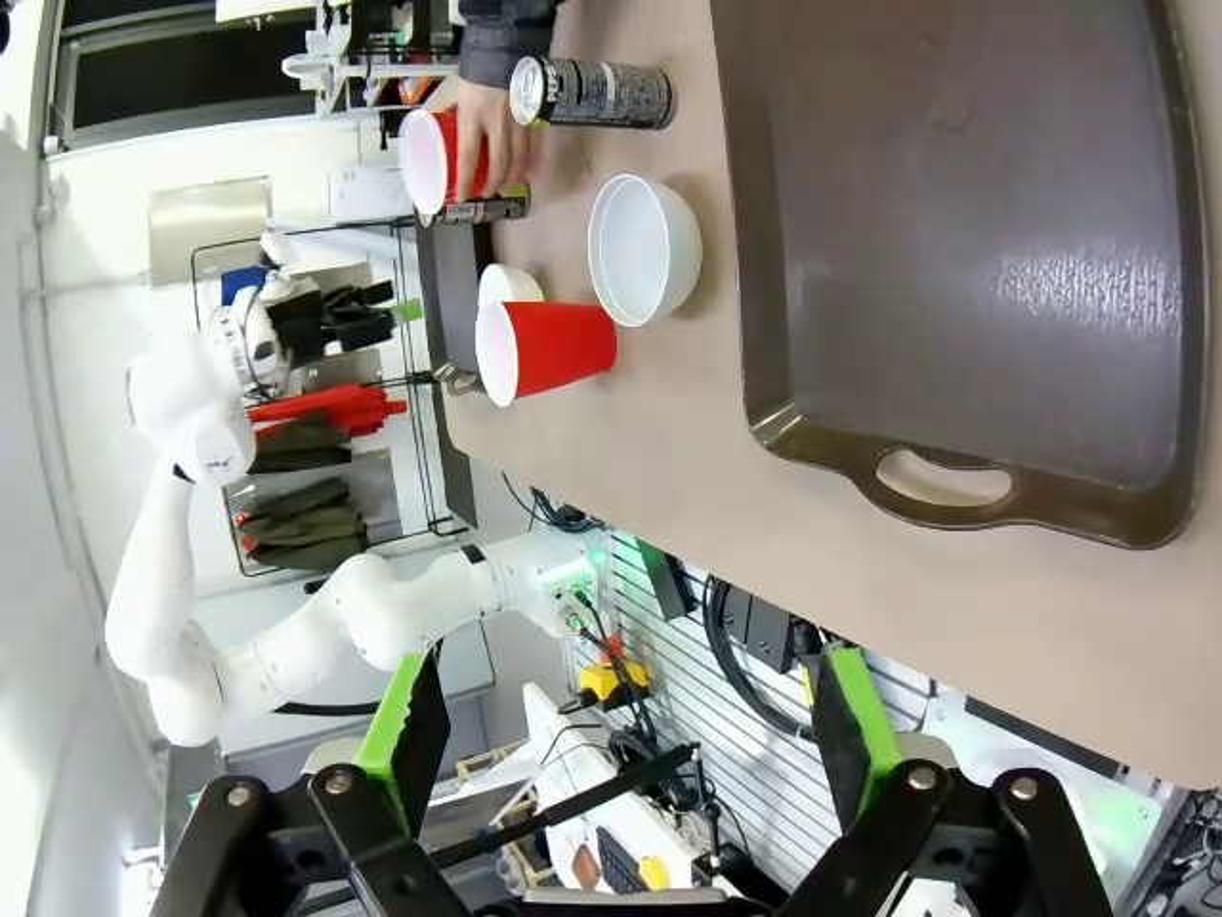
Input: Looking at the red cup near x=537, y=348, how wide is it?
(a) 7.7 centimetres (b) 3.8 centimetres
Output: (a) 7.7 centimetres
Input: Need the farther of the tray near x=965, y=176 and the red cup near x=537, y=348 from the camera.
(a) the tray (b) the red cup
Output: (b) the red cup
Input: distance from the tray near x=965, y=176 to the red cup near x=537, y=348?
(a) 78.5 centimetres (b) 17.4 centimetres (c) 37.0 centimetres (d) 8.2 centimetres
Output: (c) 37.0 centimetres
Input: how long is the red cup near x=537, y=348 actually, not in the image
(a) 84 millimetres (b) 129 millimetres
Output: (b) 129 millimetres
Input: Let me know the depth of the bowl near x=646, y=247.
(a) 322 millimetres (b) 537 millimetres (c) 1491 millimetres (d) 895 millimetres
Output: (b) 537 millimetres
